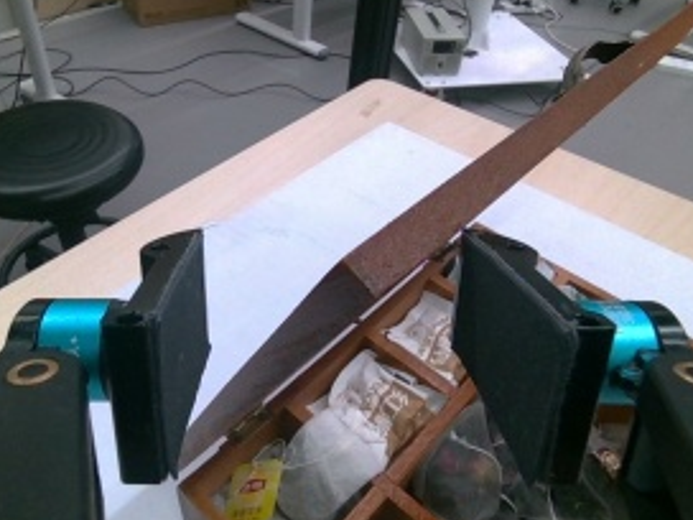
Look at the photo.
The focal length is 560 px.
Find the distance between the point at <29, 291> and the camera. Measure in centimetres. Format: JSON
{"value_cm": 38.6}
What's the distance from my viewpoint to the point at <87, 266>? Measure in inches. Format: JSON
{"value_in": 16.1}
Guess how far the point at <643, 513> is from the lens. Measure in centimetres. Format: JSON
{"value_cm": 7.5}
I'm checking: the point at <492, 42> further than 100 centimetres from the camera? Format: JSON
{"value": true}
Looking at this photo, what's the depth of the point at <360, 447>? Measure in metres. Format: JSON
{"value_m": 0.252}
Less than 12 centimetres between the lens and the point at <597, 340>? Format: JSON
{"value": true}
